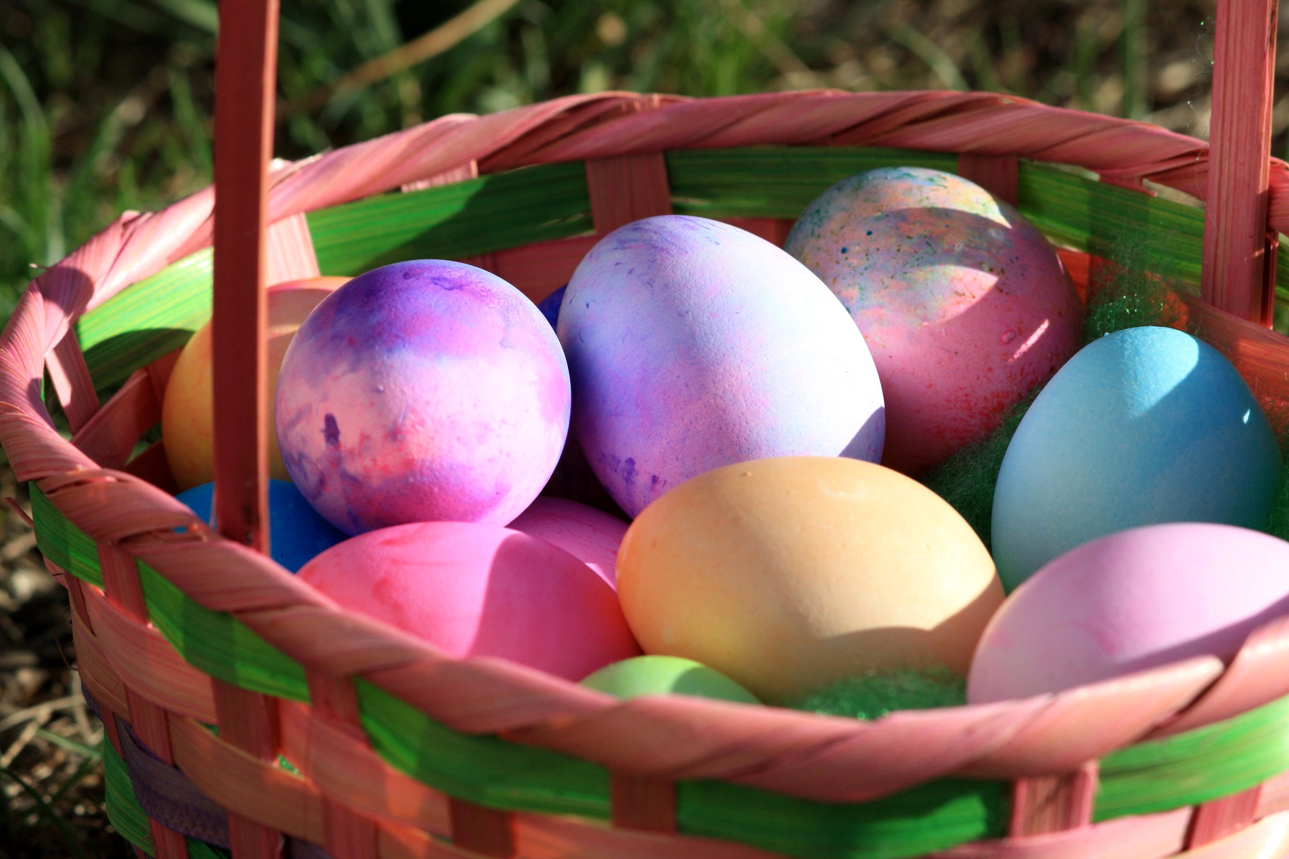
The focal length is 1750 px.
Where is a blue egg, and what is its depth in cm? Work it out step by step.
Location: (1132, 448)
Edge pixels: (995, 508), (1256, 400)
Apparent span = √((1256 - 995)² + (508 - 400)²) = 282 px
True span ≈ 4.4 cm
Depth = focal length · true span / apparent span = 1750 · 4.4 / 282 = 27.3 cm
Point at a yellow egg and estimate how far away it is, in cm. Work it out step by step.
Location: (806, 575)
Edge pixels: (617, 567), (997, 580)
Apparent span = √((997 - 617)² + (580 - 567)²) = 380 px
True span ≈ 5.3 cm
Depth = focal length · true span / apparent span = 1750 · 5.3 / 380 = 24.4 cm
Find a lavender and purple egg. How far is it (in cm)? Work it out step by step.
Location: (709, 357)
Edge pixels: (557, 326), (879, 396)
Apparent span = √((879 - 557)² + (396 - 326)²) = 330 px
True span ≈ 5.4 cm
Depth = focal length · true span / apparent span = 1750 · 5.4 / 330 = 28.6 cm
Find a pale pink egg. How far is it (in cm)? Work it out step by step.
Location: (480, 594)
Edge pixels: (315, 558), (634, 640)
Apparent span = √((634 - 315)² + (640 - 558)²) = 329 px
True span ≈ 4.7 cm
Depth = focal length · true span / apparent span = 1750 · 4.7 / 329 = 25.0 cm
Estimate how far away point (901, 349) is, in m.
0.31
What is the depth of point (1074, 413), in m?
0.28
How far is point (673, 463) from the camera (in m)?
0.29
